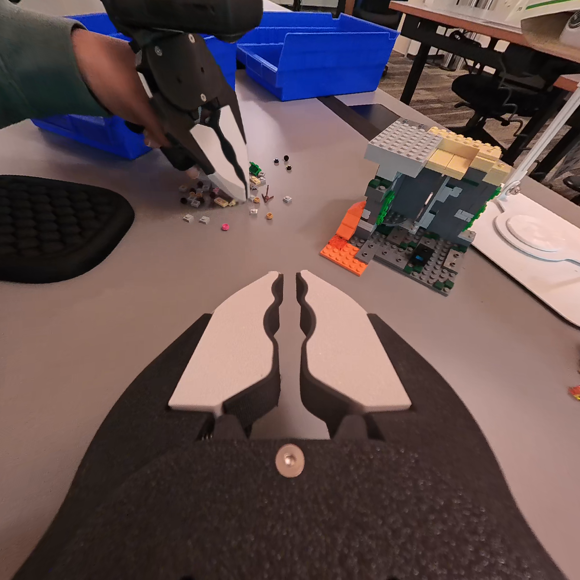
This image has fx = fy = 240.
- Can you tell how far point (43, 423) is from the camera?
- 154 millimeters
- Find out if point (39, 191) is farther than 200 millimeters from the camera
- Yes
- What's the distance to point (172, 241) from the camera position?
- 254 millimeters
